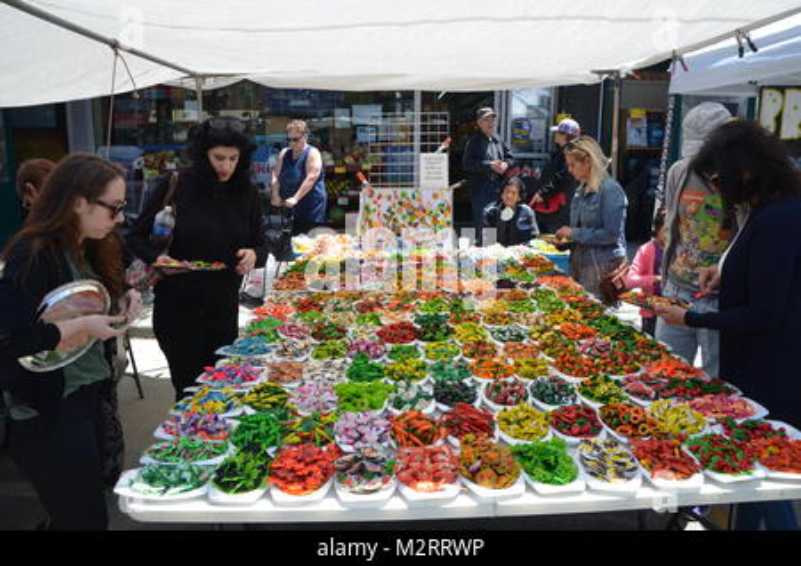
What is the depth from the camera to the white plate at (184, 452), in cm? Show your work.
Opposite edges: (144, 452), (228, 454)
Actual span across the view ~ 25.3 cm
Span in the image = sqrt((228 - 144)**2 + (454 - 452)**2) = 84 px
Focal length ~ 660 px
Distance from the camera = focal length * actual span / span in the image = 660 * 25.3 / 84 = 198.8 cm
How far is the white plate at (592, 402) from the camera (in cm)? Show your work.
Opposite edges: (577, 394), (603, 405)
Actual span across the view ~ 10.8 cm
Span in the image = sqrt((603 - 577)**2 + (405 - 394)**2) = 28 px
Distance from the camera = focal length * actual span / span in the image = 660 * 10.8 / 28 = 254.6 cm
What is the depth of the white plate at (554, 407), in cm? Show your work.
Opposite edges: (529, 398), (577, 403)
Actual span across the view ~ 17.8 cm
Span in the image = sqrt((577 - 529)**2 + (403 - 398)**2) = 48 px
Distance from the camera = focal length * actual span / span in the image = 660 * 17.8 / 48 = 244.8 cm
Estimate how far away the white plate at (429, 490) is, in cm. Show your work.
Opposite edges: (398, 490), (461, 490)
Actual span across the view ~ 17.7 cm
Span in the image = 461 - 398 = 63 px
Distance from the camera = focal length * actual span / span in the image = 660 * 17.7 / 63 = 185.4 cm
